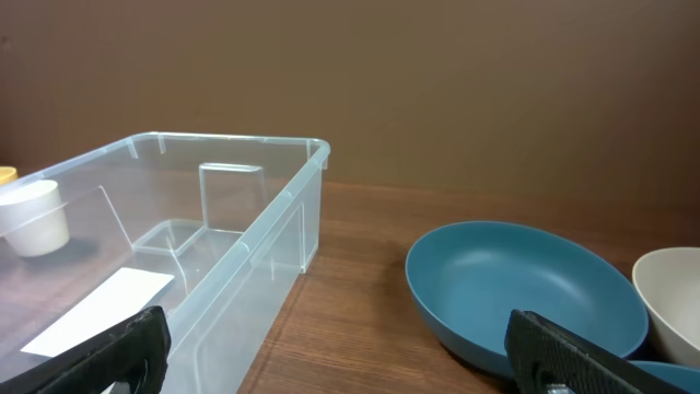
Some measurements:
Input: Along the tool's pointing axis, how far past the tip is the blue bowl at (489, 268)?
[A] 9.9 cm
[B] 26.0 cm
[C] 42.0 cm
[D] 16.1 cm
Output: B
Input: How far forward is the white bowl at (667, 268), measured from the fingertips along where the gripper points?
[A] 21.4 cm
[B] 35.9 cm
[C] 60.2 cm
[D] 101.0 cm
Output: A
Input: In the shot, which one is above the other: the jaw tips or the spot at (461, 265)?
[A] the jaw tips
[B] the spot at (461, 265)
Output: B
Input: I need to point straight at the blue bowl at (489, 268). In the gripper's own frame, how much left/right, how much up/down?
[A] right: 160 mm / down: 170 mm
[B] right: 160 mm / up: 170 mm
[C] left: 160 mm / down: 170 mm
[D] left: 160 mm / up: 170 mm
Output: A
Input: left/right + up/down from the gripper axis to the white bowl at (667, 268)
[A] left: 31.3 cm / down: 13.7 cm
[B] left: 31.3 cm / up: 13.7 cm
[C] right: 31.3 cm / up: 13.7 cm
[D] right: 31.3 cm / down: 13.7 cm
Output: D
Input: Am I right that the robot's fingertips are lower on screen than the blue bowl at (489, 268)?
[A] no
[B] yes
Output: B
